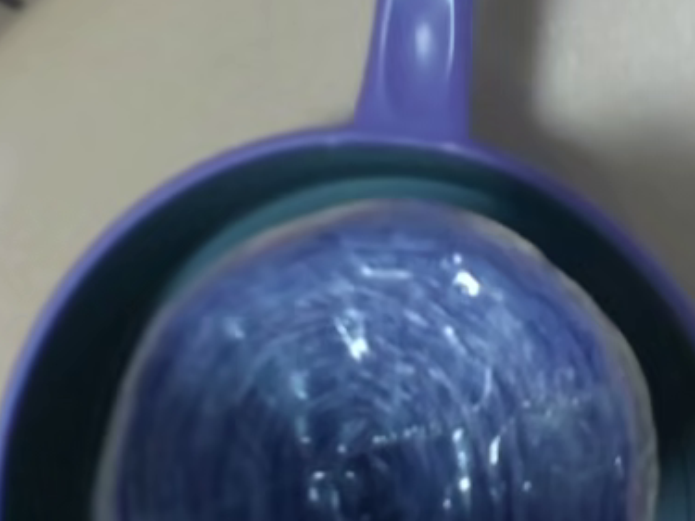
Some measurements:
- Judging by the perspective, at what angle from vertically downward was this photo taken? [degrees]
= 12
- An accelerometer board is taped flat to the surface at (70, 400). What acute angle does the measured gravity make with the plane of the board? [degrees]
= 10
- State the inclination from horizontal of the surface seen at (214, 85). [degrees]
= 0
